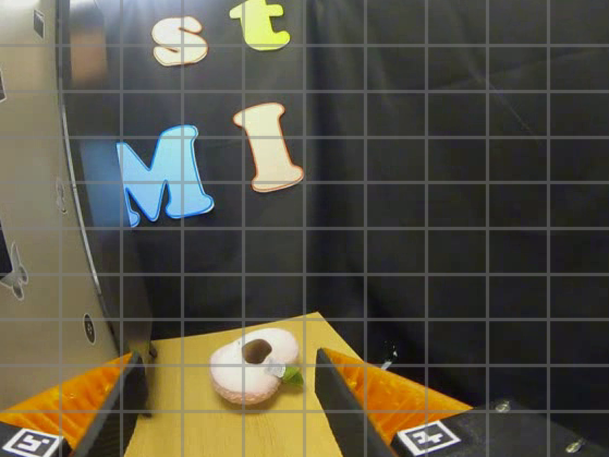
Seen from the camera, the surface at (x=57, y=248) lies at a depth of 12.1 inches.
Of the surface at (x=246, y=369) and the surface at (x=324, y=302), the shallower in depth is the surface at (x=246, y=369).
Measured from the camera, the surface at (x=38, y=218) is 10.6 inches away.
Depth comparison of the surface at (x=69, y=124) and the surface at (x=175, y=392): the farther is the surface at (x=175, y=392).
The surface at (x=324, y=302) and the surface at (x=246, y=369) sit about 20.4 inches from each other.
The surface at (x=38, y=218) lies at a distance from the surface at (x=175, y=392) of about 21.6 inches.
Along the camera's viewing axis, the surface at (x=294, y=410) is 22.7 inches out.
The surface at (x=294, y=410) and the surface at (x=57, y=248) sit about 20.5 inches from each other.
